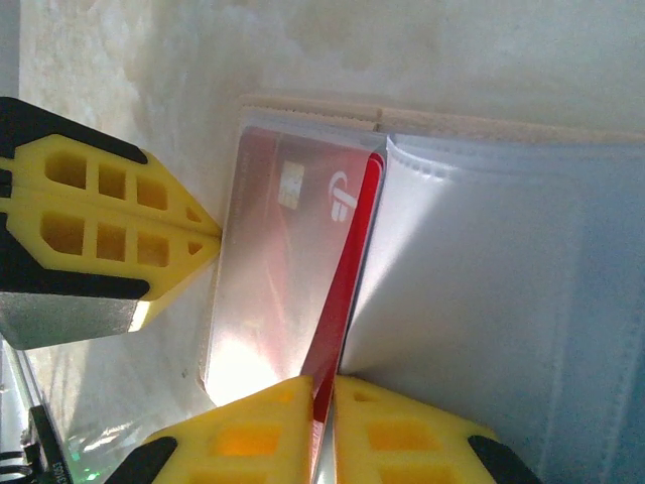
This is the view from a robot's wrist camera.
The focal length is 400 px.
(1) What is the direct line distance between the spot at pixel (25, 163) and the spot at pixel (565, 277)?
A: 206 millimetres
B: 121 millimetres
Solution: B
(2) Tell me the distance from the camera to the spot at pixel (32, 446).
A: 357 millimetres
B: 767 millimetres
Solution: A
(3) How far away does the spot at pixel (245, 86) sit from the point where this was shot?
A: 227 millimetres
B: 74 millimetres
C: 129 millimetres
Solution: C
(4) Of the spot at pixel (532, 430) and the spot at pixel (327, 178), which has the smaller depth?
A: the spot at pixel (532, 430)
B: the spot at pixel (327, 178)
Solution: A
